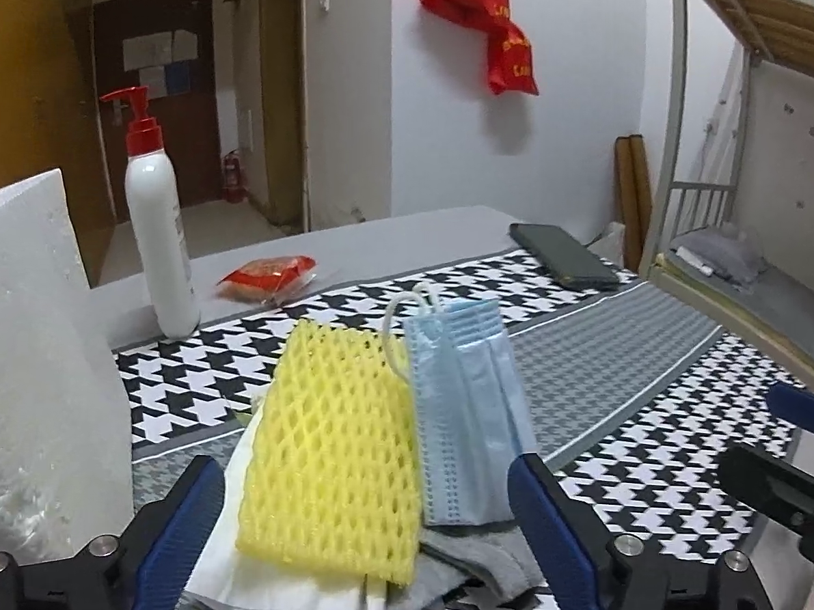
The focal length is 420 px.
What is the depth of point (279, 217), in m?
2.786
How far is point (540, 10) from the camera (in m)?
1.159
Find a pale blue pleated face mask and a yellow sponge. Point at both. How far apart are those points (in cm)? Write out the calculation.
Pale blue pleated face mask: at (473, 422), depth: about 14.6 cm
Yellow sponge: at (333, 493), depth: about 14.1 cm
Offset in the image plane: about 5.6 cm
Depth offset = 14.6 - 14.1 = 0.5 cm
Distance = sqrt(offset in the image plane^2 + depth offset^2) = sqrt(5.6^2 + 0.5^2) = 5.6 cm
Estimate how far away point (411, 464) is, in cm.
15.7
